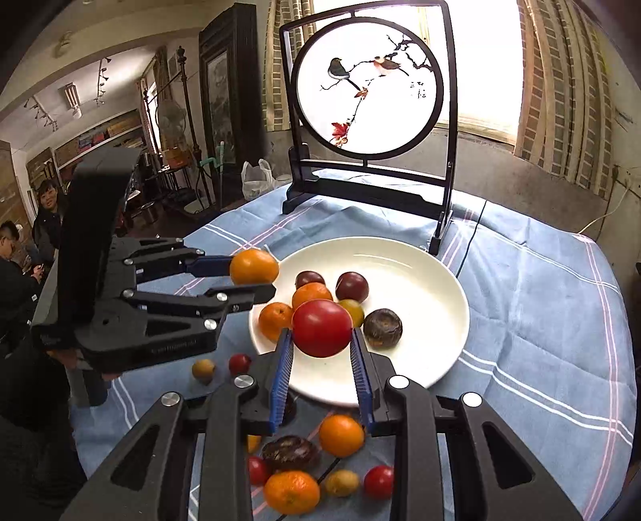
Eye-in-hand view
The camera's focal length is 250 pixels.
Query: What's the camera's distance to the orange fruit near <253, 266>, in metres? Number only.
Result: 0.182
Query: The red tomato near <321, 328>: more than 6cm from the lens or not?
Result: Yes
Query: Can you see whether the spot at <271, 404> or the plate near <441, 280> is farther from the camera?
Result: plate near <441, 280>
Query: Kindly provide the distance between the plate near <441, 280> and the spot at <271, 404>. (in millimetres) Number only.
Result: 285
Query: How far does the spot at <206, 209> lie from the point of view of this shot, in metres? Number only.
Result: 2.116
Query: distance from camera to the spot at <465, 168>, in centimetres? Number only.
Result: 86.9
